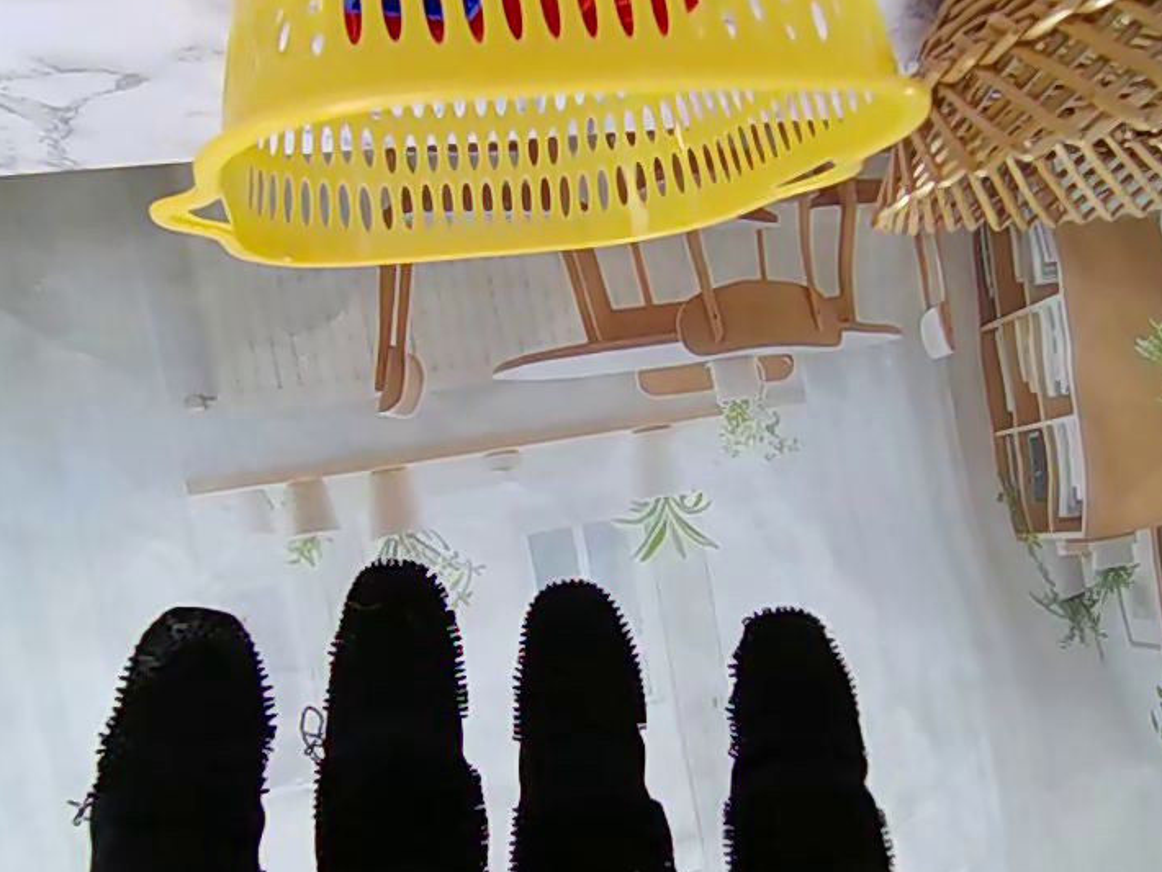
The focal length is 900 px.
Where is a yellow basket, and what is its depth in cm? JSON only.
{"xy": [526, 92], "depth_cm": 15.7}
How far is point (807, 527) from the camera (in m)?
0.768
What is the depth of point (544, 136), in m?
0.301
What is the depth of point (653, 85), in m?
0.163
